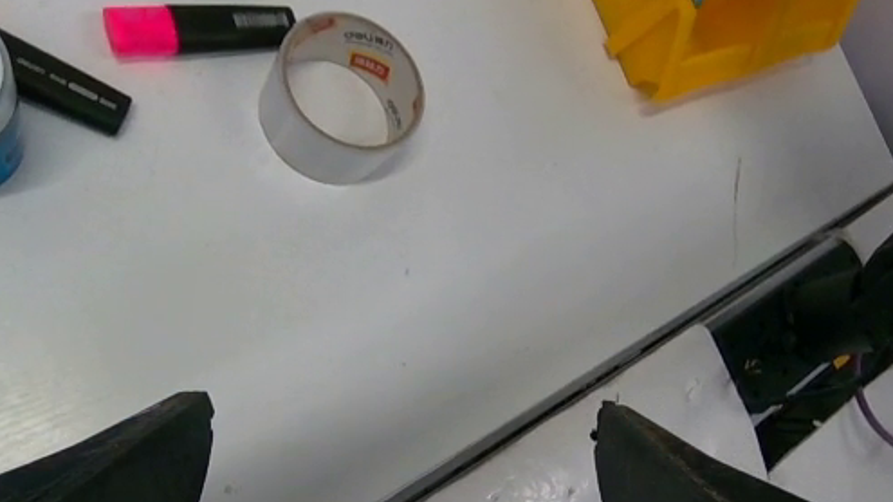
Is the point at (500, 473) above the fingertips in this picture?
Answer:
No.
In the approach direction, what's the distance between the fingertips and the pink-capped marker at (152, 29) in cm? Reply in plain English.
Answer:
27.5 cm forward.
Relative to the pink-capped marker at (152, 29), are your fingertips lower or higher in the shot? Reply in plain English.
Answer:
In the shot, the fingertips appear lower than the pink-capped marker at (152, 29).
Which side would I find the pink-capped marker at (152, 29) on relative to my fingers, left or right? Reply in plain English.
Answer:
That's left.
